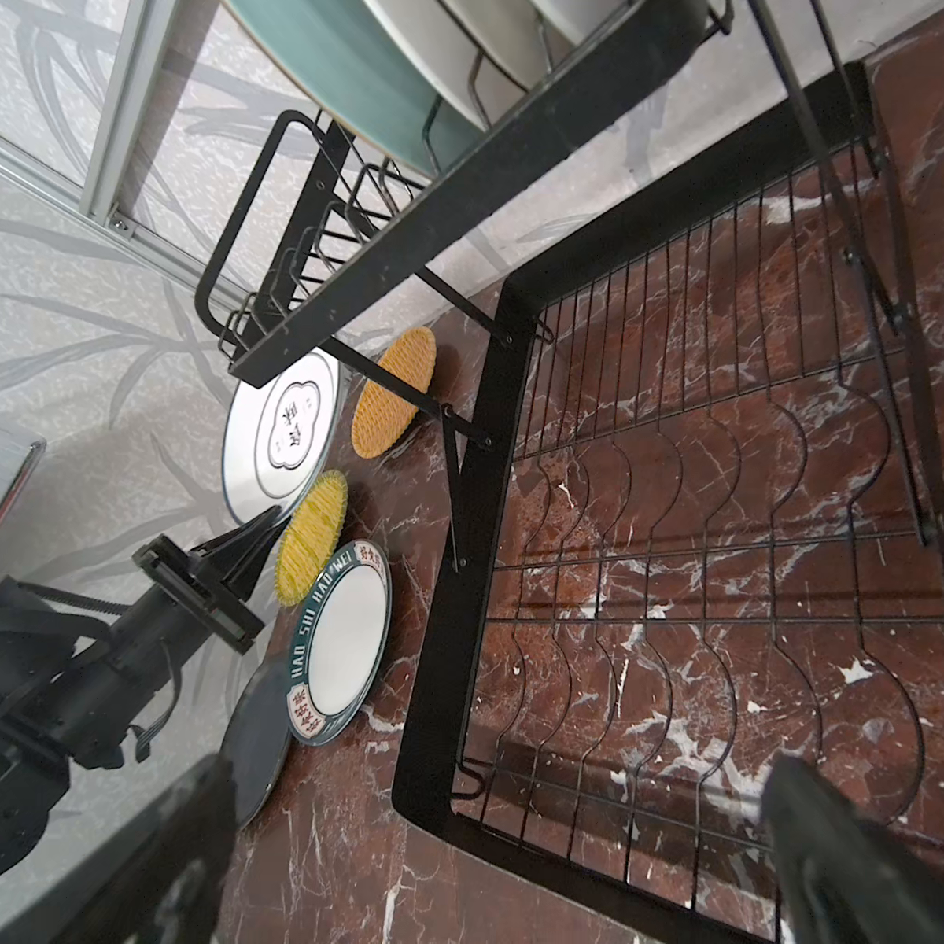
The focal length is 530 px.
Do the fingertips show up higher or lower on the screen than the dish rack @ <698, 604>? In the camera image, the fingertips appear lower than the dish rack @ <698, 604>.
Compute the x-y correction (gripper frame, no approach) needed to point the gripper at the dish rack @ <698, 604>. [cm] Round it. It's 12 cm to the right and 12 cm down in the gripper's frame.
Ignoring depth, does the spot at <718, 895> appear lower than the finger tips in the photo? Yes.
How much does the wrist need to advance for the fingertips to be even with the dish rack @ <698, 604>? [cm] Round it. The dish rack @ <698, 604>: 19 cm.
